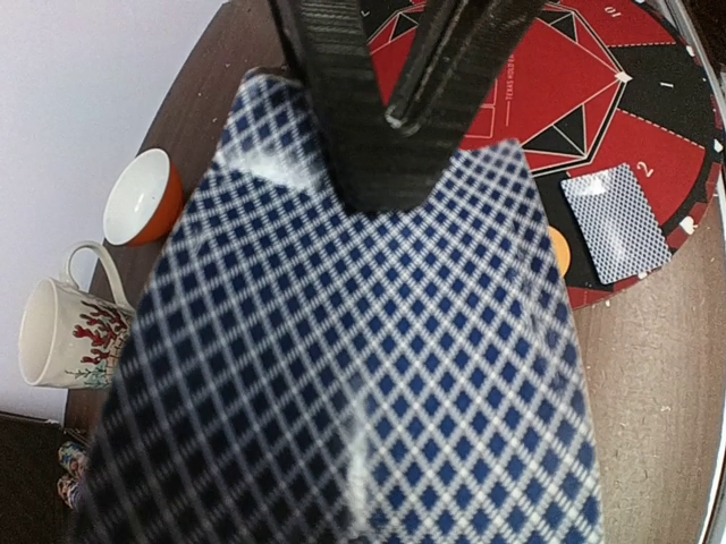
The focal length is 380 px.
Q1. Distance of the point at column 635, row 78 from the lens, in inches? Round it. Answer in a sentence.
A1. The depth of the point at column 635, row 78 is 10 in.

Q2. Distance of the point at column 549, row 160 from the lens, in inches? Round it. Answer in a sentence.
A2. The depth of the point at column 549, row 160 is 11 in.

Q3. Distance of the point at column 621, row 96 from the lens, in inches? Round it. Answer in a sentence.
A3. The depth of the point at column 621, row 96 is 10 in.

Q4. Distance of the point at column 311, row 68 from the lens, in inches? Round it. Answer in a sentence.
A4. The depth of the point at column 311, row 68 is 2 in.

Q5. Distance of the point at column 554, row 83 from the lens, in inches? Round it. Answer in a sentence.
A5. The depth of the point at column 554, row 83 is 11 in.

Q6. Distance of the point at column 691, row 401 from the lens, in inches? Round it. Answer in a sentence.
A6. The depth of the point at column 691, row 401 is 8 in.

